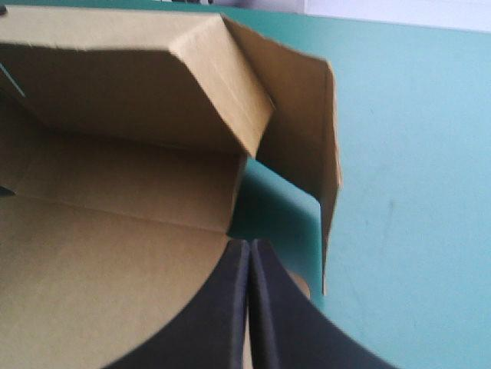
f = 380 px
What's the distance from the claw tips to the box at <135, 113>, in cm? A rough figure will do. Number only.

30

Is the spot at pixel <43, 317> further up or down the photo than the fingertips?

down

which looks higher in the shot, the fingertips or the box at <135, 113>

the box at <135, 113>

